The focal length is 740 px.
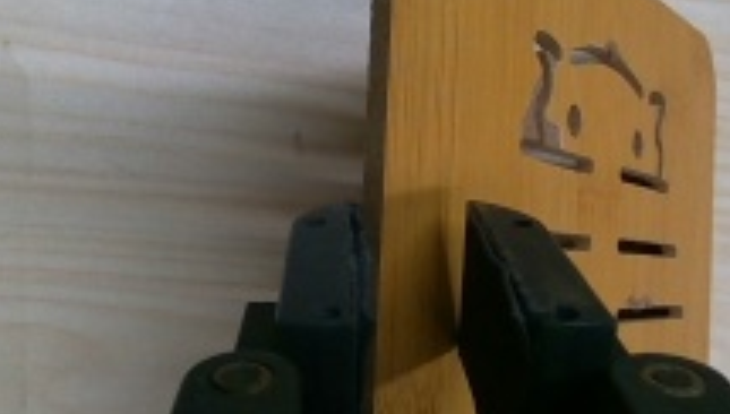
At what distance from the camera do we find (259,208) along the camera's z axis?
161mm

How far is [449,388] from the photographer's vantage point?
0.324 ft

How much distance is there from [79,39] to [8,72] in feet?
0.051

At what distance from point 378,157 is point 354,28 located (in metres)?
0.086

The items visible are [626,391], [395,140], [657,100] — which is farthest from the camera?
[657,100]

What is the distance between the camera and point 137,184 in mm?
152

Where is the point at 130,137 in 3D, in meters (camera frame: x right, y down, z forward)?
(-0.049, -0.014, 0.152)

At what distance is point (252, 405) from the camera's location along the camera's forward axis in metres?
0.068

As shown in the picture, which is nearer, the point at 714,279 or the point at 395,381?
the point at 395,381

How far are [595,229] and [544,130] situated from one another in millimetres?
33

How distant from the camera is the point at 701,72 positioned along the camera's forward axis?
7.88 inches

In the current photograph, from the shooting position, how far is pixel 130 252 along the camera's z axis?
0.151 m

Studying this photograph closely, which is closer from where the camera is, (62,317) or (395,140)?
(395,140)

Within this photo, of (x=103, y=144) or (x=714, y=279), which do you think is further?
(x=714, y=279)

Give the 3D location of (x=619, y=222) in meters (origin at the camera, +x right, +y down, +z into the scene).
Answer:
(0.057, 0.004, 0.167)

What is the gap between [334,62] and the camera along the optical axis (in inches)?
6.66

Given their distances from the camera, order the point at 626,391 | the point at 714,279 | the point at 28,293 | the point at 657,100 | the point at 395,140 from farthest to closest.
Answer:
the point at 714,279, the point at 657,100, the point at 28,293, the point at 395,140, the point at 626,391

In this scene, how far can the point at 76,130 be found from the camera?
14.9 centimetres

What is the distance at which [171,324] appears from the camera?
0.153 m

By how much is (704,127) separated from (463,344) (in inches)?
5.29

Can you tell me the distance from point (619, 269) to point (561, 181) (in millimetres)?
36

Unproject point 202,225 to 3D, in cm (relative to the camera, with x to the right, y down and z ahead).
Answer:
(-3.5, 0.4, 15.7)

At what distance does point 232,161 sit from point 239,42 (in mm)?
26
